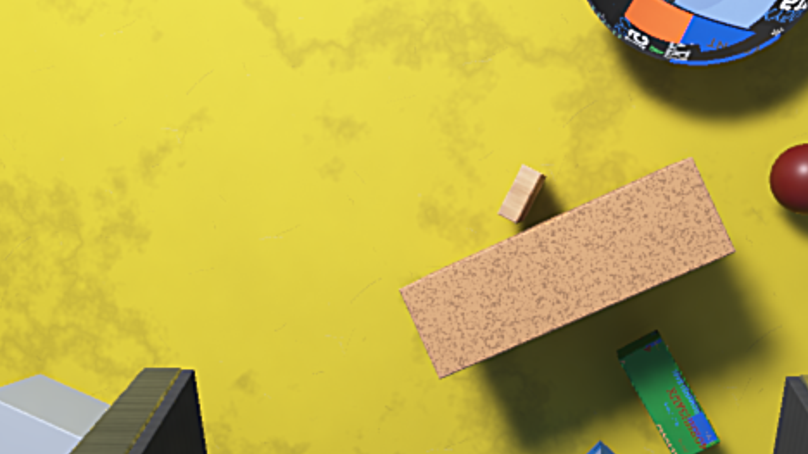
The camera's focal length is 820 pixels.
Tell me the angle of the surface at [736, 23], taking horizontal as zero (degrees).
43°
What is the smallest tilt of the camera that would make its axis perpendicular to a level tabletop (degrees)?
13°
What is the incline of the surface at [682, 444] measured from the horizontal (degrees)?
0°
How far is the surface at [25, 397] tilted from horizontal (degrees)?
90°
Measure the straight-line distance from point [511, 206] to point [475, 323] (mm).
74 mm
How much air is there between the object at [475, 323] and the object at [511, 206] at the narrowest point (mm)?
6 mm
